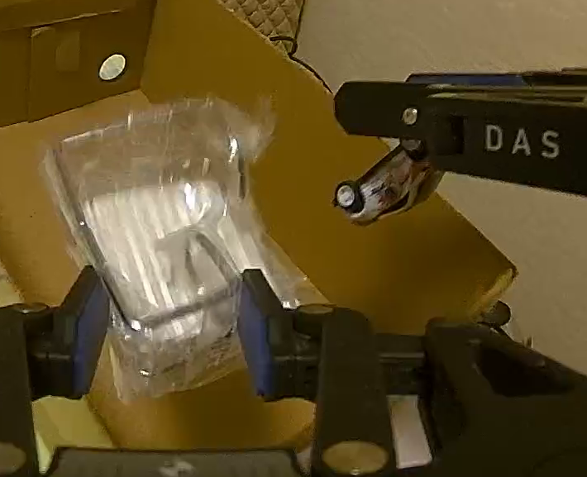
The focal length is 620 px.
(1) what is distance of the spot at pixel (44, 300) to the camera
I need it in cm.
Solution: about 35.0 centimeters
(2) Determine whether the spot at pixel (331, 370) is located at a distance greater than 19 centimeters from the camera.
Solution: no
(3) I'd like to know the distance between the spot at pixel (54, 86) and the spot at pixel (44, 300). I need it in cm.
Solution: about 17.4 centimeters
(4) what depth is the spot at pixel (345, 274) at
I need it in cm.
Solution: about 39.8 centimeters
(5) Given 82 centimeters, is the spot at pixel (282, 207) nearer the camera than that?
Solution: yes
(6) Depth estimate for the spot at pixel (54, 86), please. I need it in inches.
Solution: about 16.8 inches
